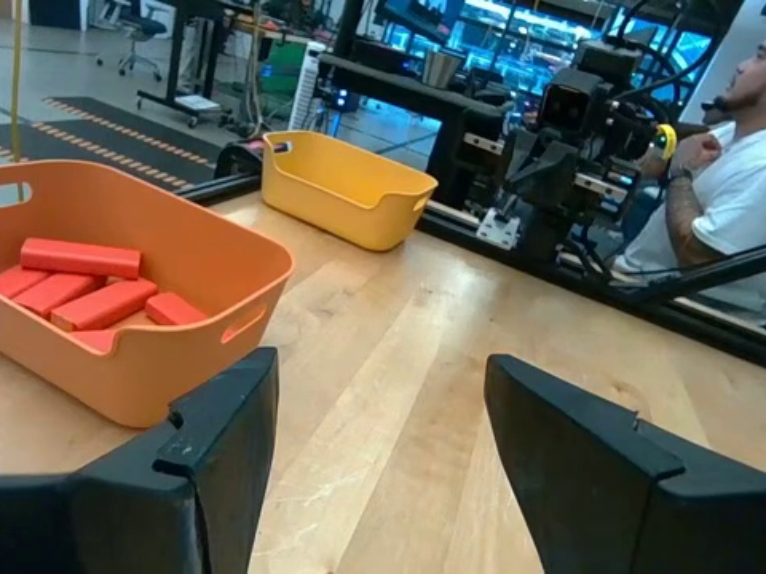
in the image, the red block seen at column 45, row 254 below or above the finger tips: above
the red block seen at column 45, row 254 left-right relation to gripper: left
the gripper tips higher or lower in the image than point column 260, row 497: higher
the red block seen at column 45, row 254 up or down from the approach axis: down
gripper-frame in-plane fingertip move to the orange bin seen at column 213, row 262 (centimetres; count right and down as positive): -10.2, 5.2
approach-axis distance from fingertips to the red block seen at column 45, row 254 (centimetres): 24.4
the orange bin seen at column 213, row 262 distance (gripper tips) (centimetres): 28.5
